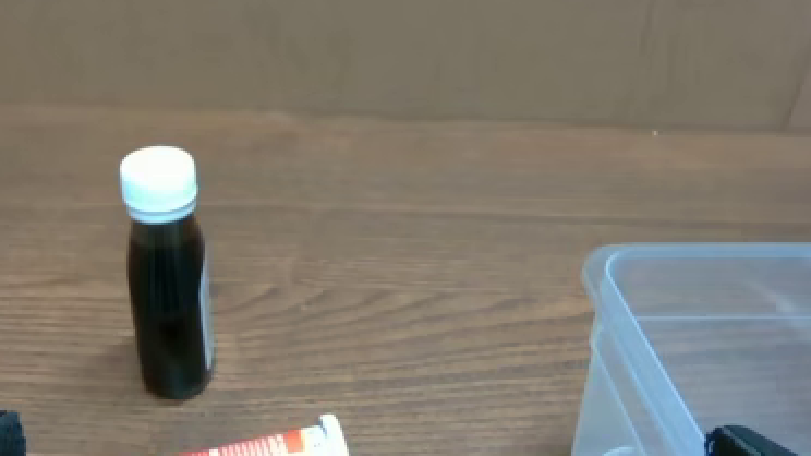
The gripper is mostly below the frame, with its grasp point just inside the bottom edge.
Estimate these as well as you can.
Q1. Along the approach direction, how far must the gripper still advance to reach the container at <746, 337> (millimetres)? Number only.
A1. 159

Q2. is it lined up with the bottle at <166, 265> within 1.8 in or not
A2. nope

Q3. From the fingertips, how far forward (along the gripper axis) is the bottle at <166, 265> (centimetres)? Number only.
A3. 17.9

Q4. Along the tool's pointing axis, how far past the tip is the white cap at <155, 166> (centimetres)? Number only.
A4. 19.1

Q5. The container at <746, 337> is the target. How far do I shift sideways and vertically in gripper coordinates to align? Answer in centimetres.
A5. right 15.5, down 10.1

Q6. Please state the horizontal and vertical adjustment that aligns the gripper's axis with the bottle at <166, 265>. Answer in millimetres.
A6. left 80, down 79

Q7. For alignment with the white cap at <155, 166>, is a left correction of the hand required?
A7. yep

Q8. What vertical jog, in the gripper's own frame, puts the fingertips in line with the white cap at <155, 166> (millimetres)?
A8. down 41

